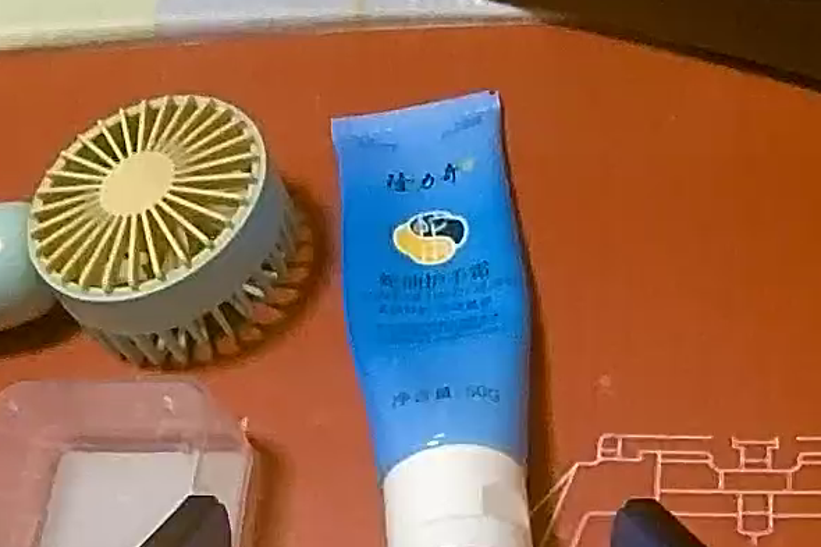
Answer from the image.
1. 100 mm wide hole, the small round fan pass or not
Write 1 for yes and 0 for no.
1
